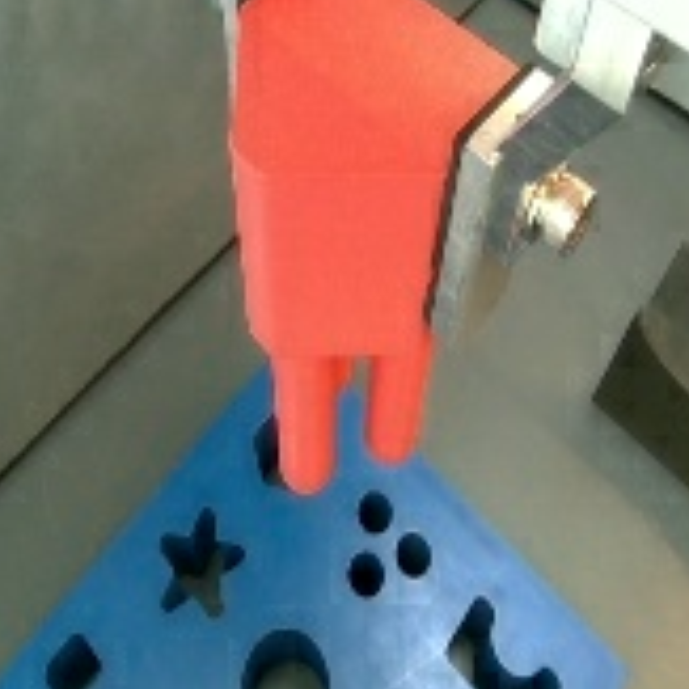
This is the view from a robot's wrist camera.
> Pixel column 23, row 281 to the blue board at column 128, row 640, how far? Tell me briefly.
It comes to 7.6 inches.
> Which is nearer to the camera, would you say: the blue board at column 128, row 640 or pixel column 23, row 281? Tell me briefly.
Should be the blue board at column 128, row 640.
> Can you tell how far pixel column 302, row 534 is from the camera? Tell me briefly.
The camera is 14.1 inches from pixel column 302, row 534.
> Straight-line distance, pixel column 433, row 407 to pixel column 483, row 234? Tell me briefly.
I get 13.1 inches.
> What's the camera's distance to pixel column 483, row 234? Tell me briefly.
Somewhere near 4.7 inches.
